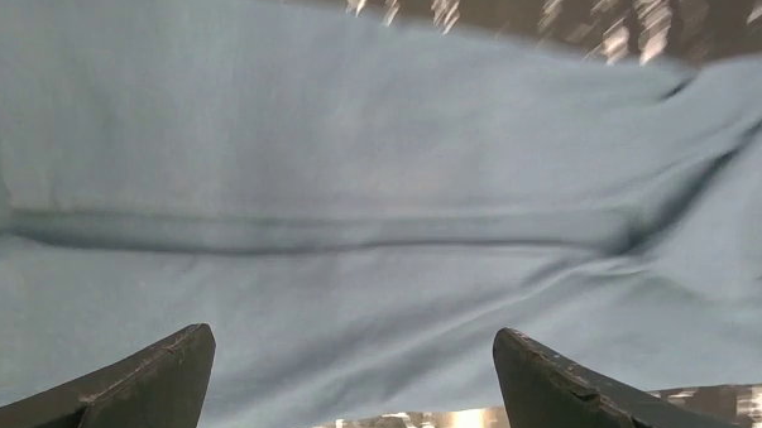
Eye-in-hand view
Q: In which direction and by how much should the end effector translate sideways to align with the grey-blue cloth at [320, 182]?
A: left by 22 millimeters
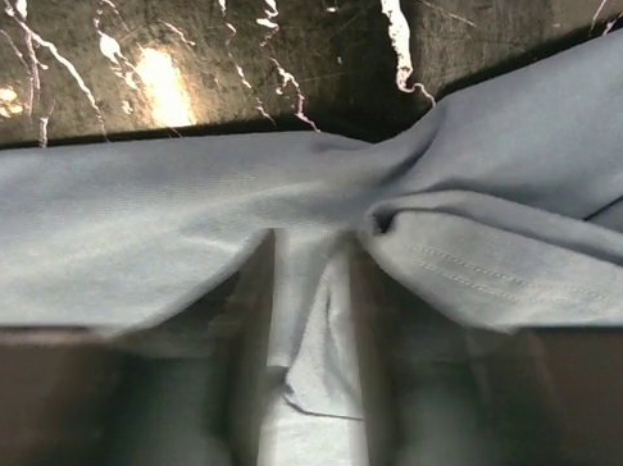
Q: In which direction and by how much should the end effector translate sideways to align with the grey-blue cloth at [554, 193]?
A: right by 79 millimeters
